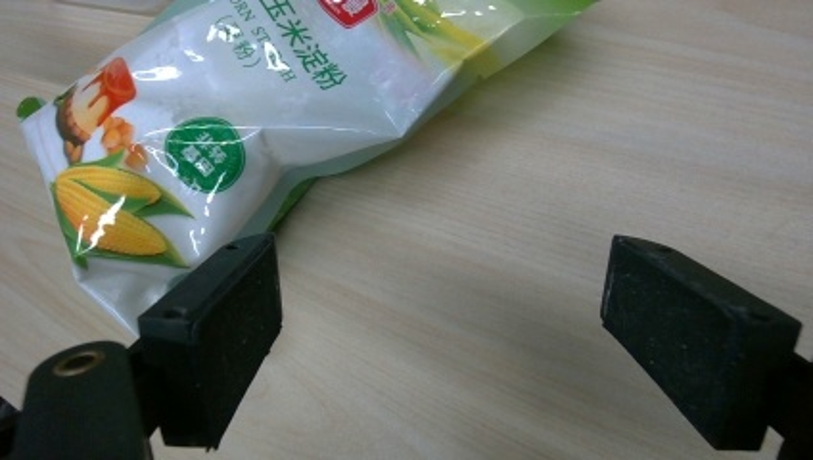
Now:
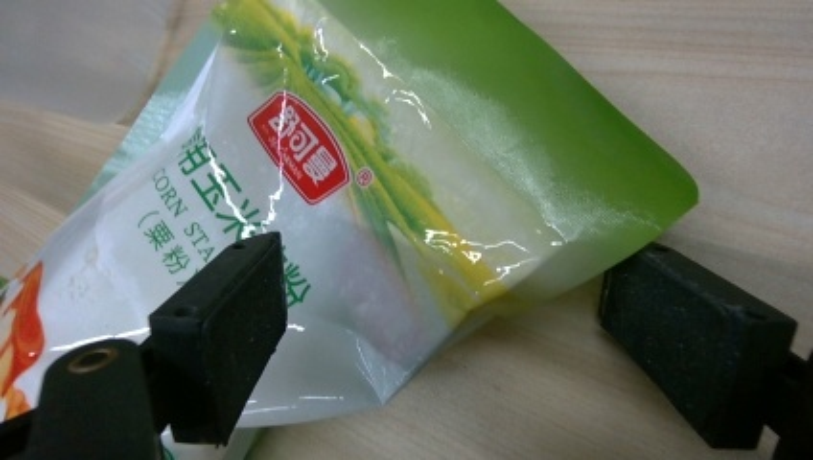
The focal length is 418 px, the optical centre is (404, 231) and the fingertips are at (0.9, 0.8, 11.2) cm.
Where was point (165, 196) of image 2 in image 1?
[238, 7]
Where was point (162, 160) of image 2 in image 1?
out of view
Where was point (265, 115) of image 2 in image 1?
out of view
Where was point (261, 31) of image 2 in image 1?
out of view
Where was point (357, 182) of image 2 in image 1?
[384, 11]
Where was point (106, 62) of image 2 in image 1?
out of view
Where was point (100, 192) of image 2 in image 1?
[184, 1]
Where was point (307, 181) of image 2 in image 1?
[345, 14]
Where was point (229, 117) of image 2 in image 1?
out of view
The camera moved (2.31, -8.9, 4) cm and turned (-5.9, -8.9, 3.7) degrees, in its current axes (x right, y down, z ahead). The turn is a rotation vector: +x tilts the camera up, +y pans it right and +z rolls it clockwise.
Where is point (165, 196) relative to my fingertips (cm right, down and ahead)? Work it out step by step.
Same point in image 1: (238, 7)
Lens distortion: small
Without the rotation = (238, 7) rotated by (5.9, 8.9, -3.7) degrees = (287, -29)
Parallax in y = -29 - 196 = -225 px
Pixels from centre = -29 - 231 = -260 px
Depth = (focal length * move down - pixels from centre * move ahead) / parallax = (418 * (-8.9) - (-260) * 4) / (-225) = (-3720.2 - (-1040)) / (-225) = -2680.2 / (-225) = 11.9 cm
Right of the camera = (x - centre x) * depth / focal length = (165 - 404) * 11.9 / 418 = -6.8 cm
Down from the camera = (y - centre y) * depth / focal length = (196 - 231) * 11.9 / 418 = -1.0 cm
From the fingertips = (right, down, depth) - fingertips = (-6.8, -1.0, 11.9) - (0.9, 0.8, 11.2) = (-7.7, -1.8, 0.7) cm
If I closed now, would that point be between the fingertips? no
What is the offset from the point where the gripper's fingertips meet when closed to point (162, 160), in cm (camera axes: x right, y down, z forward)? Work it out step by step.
Same point in image 1: out of view, so can't triangulate
Estimated depth: about 12.4 cm
Right of the camera = (x - centre x) * depth / focal length = (162 - 404) * 12.4 / 418 = -7.2 cm
Down from the camera = (y - centre y) * depth / focal length = (160 - 231) * 12.4 / 418 = -2.1 cm
From the fingertips = (right, down, depth) - fingertips = (-7.2, -2.1, 12.4) - (0.9, 0.8, 11.2) = (-8.1, -2.9, 1.2) cm
If I closed now, would that point be between the fingertips? no
